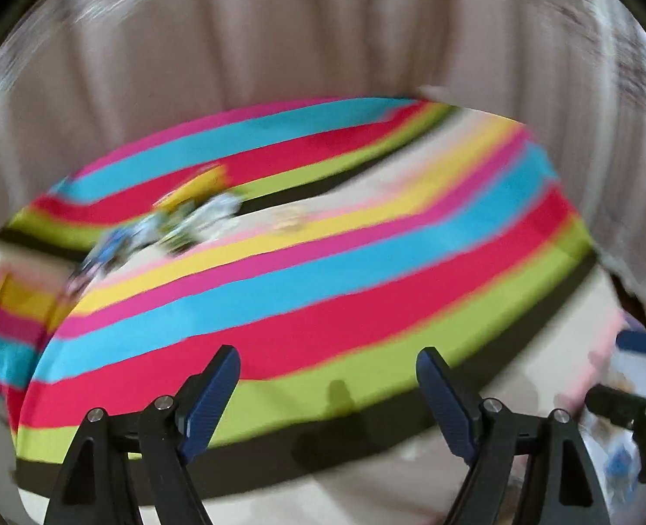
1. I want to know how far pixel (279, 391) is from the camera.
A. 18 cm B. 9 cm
A.
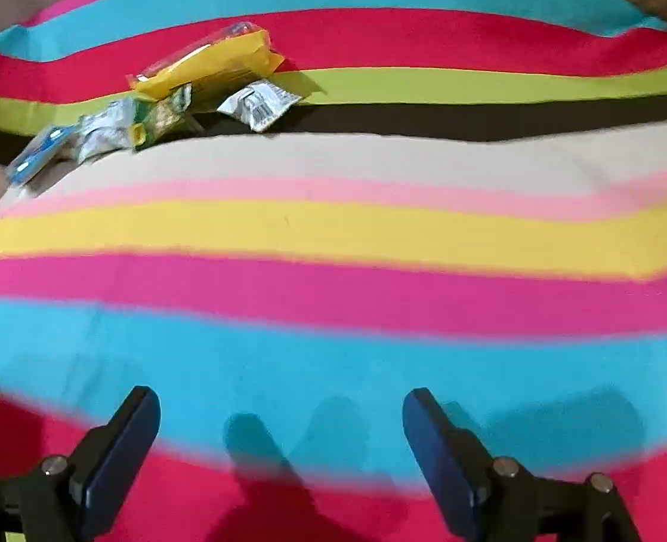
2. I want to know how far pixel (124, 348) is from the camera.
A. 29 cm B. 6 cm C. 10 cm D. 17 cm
D.
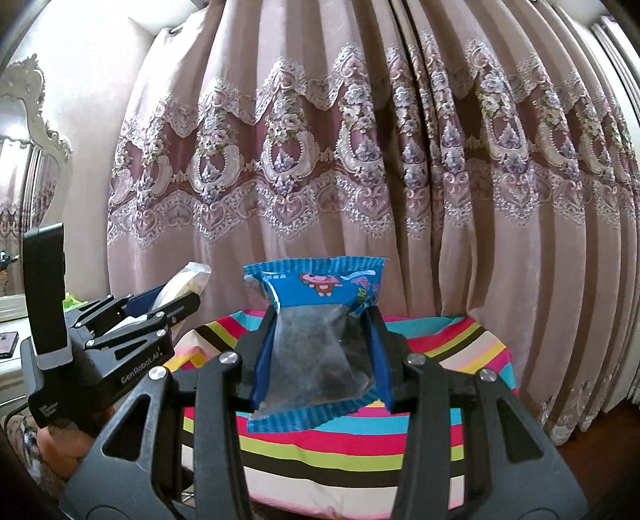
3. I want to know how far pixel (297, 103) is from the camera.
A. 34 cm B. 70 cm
B.
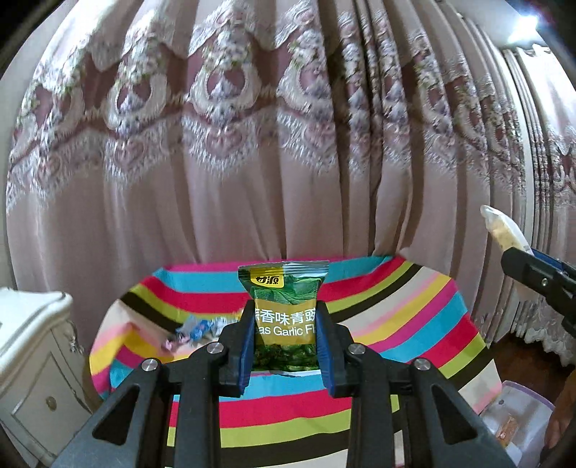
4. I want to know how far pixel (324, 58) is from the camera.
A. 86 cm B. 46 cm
B.
